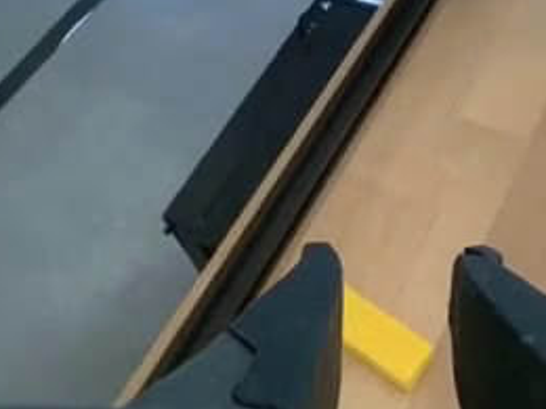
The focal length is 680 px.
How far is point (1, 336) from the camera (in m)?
1.291
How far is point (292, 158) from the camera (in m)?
0.413
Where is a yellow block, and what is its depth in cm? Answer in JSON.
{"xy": [385, 342], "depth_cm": 34.2}
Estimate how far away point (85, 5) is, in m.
1.867
